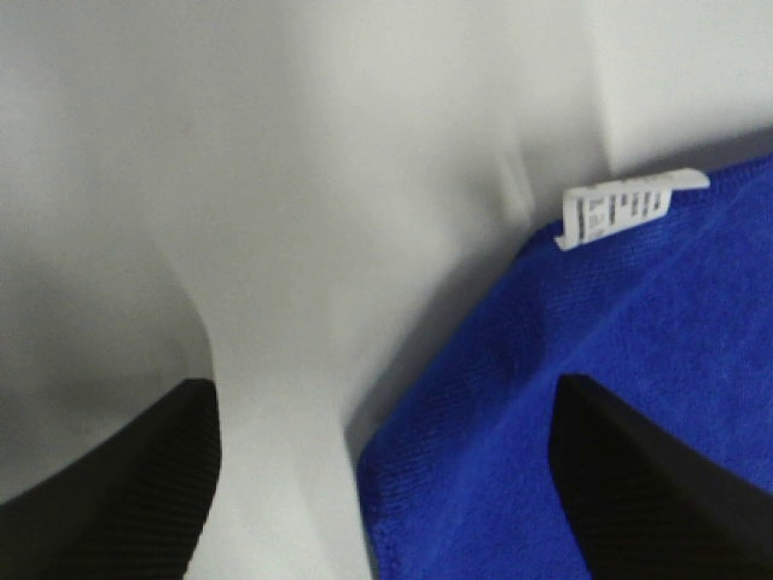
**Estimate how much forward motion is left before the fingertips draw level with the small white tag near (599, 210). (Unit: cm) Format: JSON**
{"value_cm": 2.2}

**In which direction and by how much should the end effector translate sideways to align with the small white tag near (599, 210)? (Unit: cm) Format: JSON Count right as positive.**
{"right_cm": 4.7}

